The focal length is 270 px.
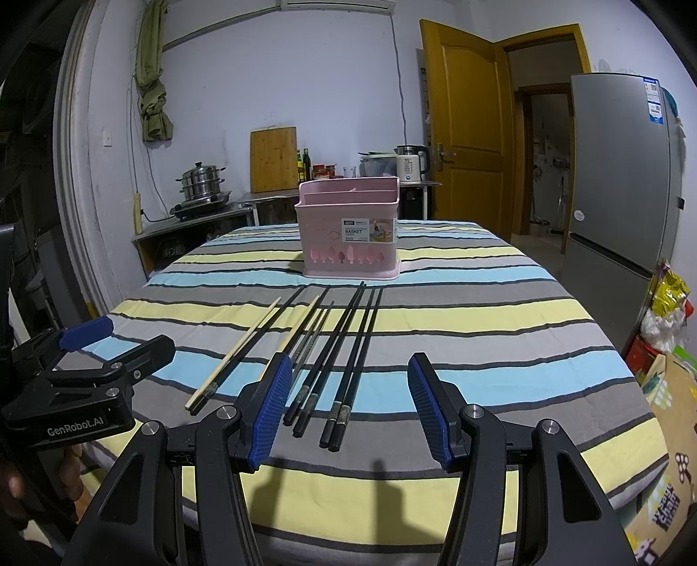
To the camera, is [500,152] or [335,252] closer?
[335,252]

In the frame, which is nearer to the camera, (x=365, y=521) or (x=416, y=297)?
(x=365, y=521)

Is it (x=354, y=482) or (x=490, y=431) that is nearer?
(x=490, y=431)

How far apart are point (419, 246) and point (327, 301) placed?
24.3cm

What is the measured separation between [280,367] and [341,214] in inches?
11.26

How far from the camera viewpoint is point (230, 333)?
0.285 meters

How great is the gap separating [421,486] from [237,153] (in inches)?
76.00

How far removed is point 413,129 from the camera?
1.780 metres

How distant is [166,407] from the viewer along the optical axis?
0.183 meters

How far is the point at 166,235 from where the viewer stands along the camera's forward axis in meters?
1.358

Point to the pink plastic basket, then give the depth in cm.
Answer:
(349, 233), 37.0 cm

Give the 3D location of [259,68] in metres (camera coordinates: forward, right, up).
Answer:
(1.356, -0.611, 1.486)

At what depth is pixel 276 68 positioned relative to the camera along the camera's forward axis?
4.558 feet

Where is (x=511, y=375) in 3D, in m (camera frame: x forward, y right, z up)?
(0.195, 0.142, -0.079)

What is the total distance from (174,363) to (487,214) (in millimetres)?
2118

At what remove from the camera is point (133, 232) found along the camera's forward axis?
115.0 centimetres

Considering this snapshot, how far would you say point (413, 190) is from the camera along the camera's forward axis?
176.2 centimetres

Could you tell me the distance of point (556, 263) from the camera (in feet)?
7.027
